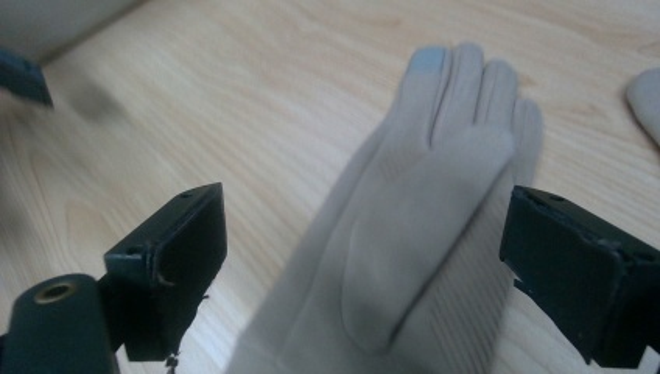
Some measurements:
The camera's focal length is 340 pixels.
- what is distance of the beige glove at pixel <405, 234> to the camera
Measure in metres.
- 0.143 m
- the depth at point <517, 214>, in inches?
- 3.4 in
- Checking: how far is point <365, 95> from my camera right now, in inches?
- 7.8 in
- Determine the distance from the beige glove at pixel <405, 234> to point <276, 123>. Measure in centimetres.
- 10.1 cm
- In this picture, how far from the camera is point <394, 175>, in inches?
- 6.4 in
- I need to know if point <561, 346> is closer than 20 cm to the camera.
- yes
